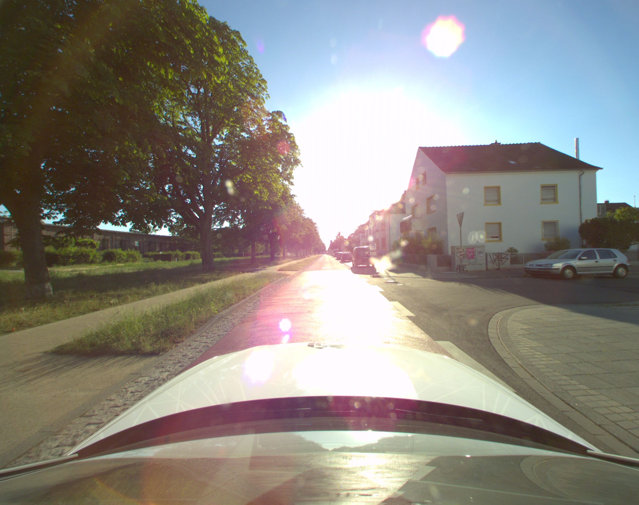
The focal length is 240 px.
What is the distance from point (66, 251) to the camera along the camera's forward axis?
2933cm

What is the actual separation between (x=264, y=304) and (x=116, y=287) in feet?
22.0

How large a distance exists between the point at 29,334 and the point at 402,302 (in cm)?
840

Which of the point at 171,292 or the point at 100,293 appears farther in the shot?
the point at 171,292

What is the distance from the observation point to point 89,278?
1387 cm

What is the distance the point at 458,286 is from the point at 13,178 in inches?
566

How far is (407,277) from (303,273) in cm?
778

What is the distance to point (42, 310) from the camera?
5.99 metres

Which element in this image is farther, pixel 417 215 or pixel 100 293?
pixel 417 215

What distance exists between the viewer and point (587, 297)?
7.48 m

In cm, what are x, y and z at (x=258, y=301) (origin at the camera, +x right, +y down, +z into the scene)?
(-201, 155, 738)

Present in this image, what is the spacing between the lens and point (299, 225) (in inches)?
1385

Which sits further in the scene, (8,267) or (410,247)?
(8,267)

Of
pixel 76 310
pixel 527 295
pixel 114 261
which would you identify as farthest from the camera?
pixel 114 261

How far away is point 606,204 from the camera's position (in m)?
20.9

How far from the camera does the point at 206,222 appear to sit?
16338 mm

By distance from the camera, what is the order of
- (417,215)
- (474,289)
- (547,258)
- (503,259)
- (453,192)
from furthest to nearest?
(417,215), (453,192), (503,259), (547,258), (474,289)

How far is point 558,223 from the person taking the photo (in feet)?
62.8

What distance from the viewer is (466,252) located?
15305 millimetres

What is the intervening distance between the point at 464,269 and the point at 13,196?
20.0 m

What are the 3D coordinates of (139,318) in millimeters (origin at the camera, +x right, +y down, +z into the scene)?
(-3582, 1296, 4642)

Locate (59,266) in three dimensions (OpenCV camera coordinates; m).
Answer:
(-31.59, 1.77, 28.59)

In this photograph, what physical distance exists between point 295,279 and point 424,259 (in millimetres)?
9726
